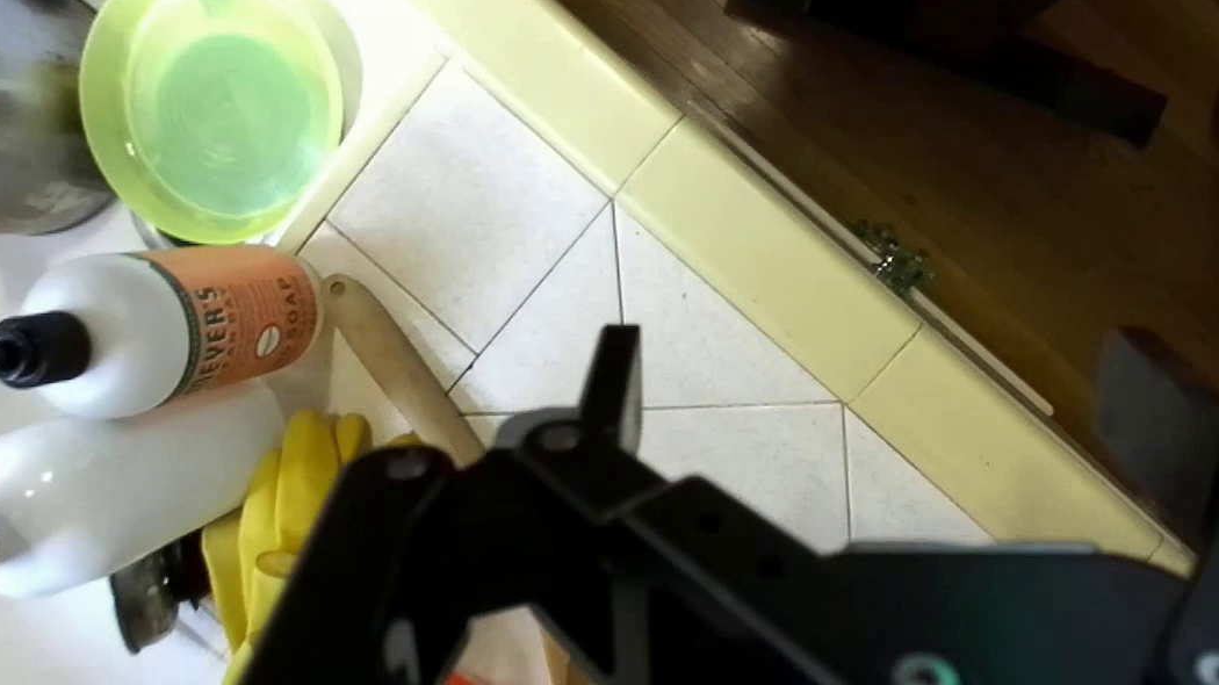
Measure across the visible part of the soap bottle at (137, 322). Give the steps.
True size ≈ 6.3 cm
Edge pixels: (132, 253), (145, 410)
Apparent size = √((145 - 132)² + (410 - 253)²) = 158 px
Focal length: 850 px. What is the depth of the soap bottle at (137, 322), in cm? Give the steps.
Distance from the camera = focal length × true size / apparent size = 850 × 6.3 / 158 = 33.9 cm
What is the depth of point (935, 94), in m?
1.26
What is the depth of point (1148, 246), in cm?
125.0
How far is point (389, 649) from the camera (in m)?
0.08
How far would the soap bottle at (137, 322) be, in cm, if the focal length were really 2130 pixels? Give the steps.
Distance from the camera = focal length × true size / apparent size = 2130 × 6.3 / 158 = 84.9 cm
